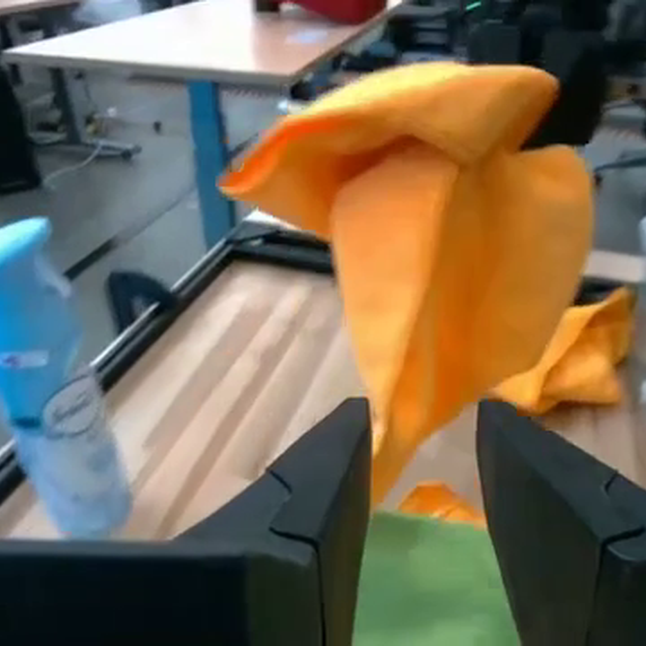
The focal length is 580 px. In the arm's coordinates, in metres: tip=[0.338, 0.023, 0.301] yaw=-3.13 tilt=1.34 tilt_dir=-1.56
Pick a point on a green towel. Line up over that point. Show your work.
Green towel: at (431, 593)
Going straight down, the gripper lands: below the image
Error right in the image: about 0.025 m
Error up in the image: about 0.126 m
Image right, in the arm's axes = (cos(yaw), sin(yaw)) = (cos(-3.13), sin(-3.13)) = (-1.000, -0.012)
Image up, in the arm's axes = (-sin(yaw), cos(yaw)) = (0.012, -1.000)
Move = error right * image right + error up * image up = 0.025 * (-1.000, -0.012) + 0.126 * (0.012, -1.000) = (-0.023, -0.126) m
Goal = tip + move = (0.338, 0.023) + (-0.023, -0.126) = (0.315, -0.103) m
Distance to move = sqrt((-0.023)^2 + (-0.126)^2) = 0.128 m
Lined up before the move (within 0.02 m)? 0.128 >= 0.02, so no
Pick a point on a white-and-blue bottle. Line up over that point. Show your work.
White-and-blue bottle: at (36, 375)
Going straight down, the gripper lands: below the image
Error right in the image: about -0.211 m
Error up in the image: about 0.186 m
Image right, in the arm's axes = (cos(yaw), sin(yaw)) = (cos(-3.13), sin(-3.13)) = (-1.000, -0.012)
Image up, in the arm's axes = (-sin(yaw), cos(yaw)) = (0.012, -1.000)
Move = error right * image right + error up * image up = -0.211 * (-1.000, -0.012) + 0.186 * (0.012, -1.000) = (0.213, -0.183) m
Goal = tip + move = (0.338, 0.023) + (0.213, -0.183) = (0.551, -0.160) m
Distance to move = sqrt(0.213^2 + (-0.183)^2) = 0.281 m
Lined up before the move (within 0.02 m)? 0.281 >= 0.02, so no
